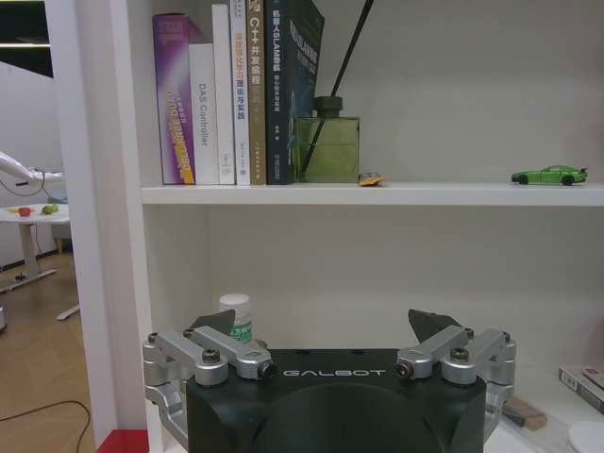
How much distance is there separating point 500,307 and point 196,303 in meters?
0.538

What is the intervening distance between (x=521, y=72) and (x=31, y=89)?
4.902m

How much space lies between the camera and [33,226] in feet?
12.838

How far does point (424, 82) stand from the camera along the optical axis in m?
0.608

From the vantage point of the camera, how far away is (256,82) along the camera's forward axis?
44.1 centimetres

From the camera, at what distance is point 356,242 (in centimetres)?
66.2

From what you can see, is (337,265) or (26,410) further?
(26,410)

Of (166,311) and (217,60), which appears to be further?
(166,311)

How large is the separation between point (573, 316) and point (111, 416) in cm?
90.6

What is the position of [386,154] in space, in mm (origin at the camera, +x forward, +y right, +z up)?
(633, 140, 132)

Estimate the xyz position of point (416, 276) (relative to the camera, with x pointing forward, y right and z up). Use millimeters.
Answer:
(668, 202, -82)

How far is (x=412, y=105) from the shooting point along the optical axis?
61.6 cm

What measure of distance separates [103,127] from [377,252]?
0.536m

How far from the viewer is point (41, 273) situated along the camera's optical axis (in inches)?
145.51

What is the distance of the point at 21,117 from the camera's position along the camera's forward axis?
3850mm

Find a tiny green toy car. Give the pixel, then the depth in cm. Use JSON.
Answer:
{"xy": [550, 176], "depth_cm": 46.6}

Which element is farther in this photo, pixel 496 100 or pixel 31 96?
pixel 31 96

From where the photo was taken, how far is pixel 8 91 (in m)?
3.723
